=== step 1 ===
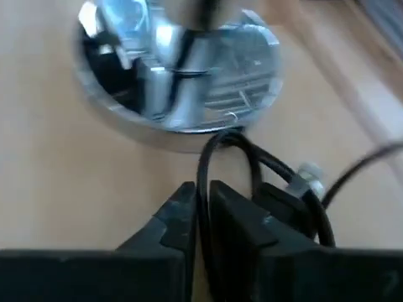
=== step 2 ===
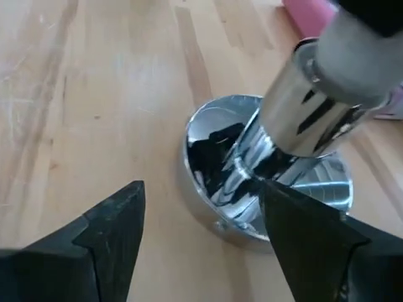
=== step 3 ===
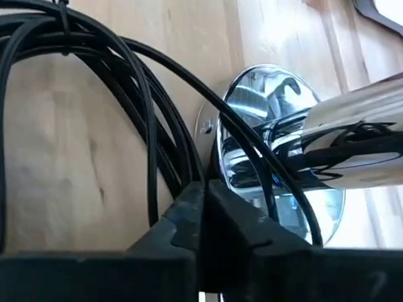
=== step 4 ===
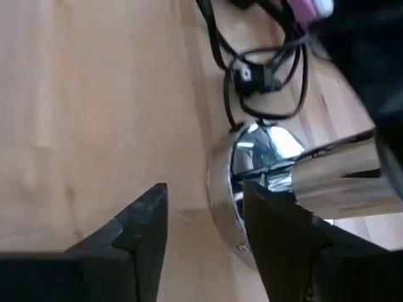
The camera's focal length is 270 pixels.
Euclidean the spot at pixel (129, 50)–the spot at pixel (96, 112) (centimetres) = 4.9
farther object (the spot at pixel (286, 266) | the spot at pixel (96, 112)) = spot at pixel (96, 112)
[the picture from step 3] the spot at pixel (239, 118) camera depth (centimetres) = 12.3
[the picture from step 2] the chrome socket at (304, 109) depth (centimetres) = 10.6
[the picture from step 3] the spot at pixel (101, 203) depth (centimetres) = 10.1
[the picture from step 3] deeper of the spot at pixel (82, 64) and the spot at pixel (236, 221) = spot at pixel (82, 64)
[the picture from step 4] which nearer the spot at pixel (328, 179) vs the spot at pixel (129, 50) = spot at pixel (328, 179)
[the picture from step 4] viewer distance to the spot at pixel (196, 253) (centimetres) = 14.4
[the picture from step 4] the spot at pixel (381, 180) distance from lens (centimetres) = 12.0
